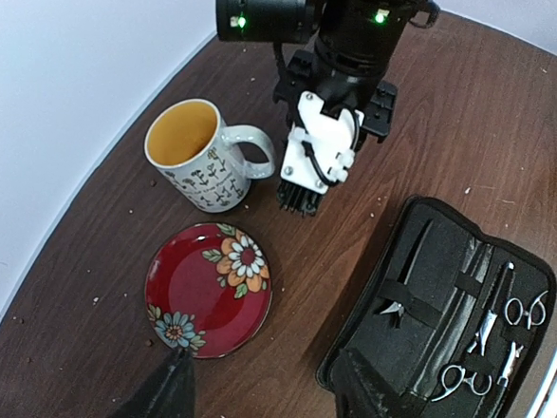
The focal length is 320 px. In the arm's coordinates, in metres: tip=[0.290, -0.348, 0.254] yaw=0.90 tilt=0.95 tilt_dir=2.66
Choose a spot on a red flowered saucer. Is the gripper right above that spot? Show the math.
Red flowered saucer: at (208, 280)
Where the gripper would land: (322, 360)
Offset right in the picture ≈ -0.129 m
Offset up in the picture ≈ 0.090 m
Picture right, in the arm's axes = (cos(yaw), sin(yaw)) = (cos(0.90), sin(0.90)) = (0.622, 0.783)
Picture up, in the arm's axes = (-sin(yaw), cos(yaw)) = (-0.783, 0.622)
Move = offset right × picture right + offset up × picture up = -0.129 × (0.622, 0.783) + 0.090 × (-0.783, 0.622) = (-0.151, -0.045) m
Goal = tip + move = (0.290, -0.348) + (-0.151, -0.045) = (0.139, -0.393) m
Distance to move = √((-0.151)² + (-0.045)²) = 0.158 m
Lined up (within 0.02 m)? 0.158 ≥ 0.02, so no
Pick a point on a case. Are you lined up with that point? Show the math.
Case: at (391, 361)
Where the gripper would land: (322, 360)
Offset right in the picture ≈ 0.066 m
Offset up in the picture ≈ -0.008 m
Picture right, in the arm's axes = (cos(yaw), sin(yaw)) = (cos(0.90), sin(0.90)) = (0.622, 0.783)
Picture up, in the arm's axes = (-sin(yaw), cos(yaw)) = (-0.783, 0.622)
Move = offset right × picture right + offset up × picture up = 0.066 × (0.622, 0.783) + (-0.008) × (-0.783, 0.622) = (0.047, 0.047) m
Goal = tip + move = (0.290, -0.348) + (0.047, 0.047) = (0.337, -0.301) m
Distance to move = √(0.047² + 0.047²) = 0.066 m
Lined up (within 0.02 m)? 0.066 ≥ 0.02, so no
